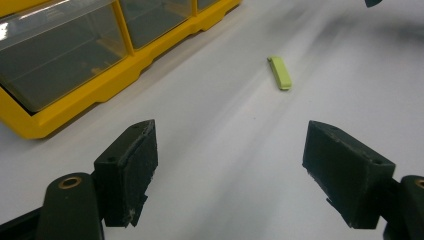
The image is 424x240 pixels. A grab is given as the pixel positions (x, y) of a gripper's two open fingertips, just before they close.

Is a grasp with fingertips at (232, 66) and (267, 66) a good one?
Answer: No

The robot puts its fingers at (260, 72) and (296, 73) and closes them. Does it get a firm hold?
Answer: Yes

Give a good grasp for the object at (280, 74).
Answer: [[265, 74], [292, 73]]

